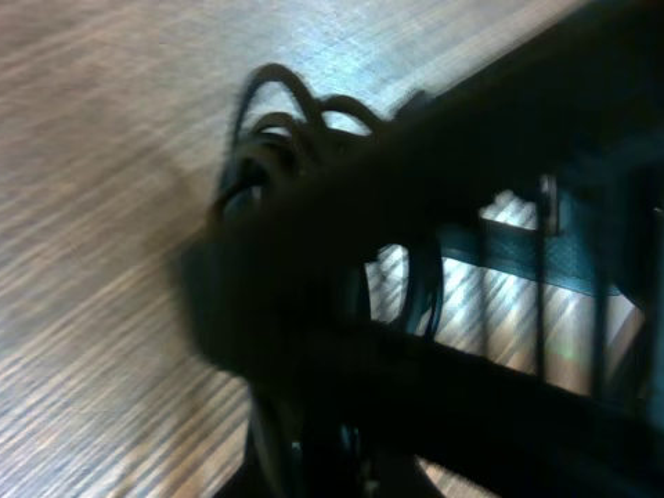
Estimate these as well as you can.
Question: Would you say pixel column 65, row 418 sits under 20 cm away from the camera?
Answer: Yes.

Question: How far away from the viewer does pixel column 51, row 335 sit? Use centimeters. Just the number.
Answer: 12.9

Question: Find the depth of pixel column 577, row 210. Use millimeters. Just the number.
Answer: 103

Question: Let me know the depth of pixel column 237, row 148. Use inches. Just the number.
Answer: 6.1

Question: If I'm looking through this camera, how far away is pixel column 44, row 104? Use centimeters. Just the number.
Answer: 12.4

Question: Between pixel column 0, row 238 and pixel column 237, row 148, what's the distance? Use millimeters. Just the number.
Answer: 73

